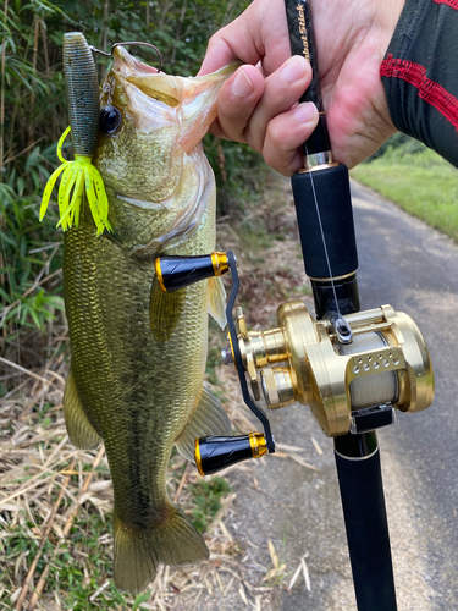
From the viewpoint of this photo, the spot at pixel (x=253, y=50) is thirty-six centimetres away.
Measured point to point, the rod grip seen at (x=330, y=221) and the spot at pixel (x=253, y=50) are thirteen centimetres apart.
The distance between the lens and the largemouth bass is thirty-five centimetres.
